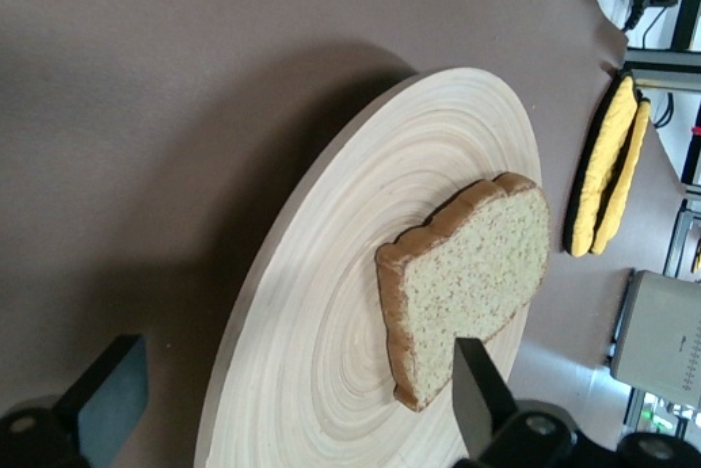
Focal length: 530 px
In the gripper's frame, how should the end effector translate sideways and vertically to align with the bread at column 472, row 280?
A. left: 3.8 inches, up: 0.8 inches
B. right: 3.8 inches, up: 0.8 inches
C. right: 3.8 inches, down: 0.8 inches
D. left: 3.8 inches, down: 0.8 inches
C

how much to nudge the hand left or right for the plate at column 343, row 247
right: 0.6 inches

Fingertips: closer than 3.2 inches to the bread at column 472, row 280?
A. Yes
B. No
B

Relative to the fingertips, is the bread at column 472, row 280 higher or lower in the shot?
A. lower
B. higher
B

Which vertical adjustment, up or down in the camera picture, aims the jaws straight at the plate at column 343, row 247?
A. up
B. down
A

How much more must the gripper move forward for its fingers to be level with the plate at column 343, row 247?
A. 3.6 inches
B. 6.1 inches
A

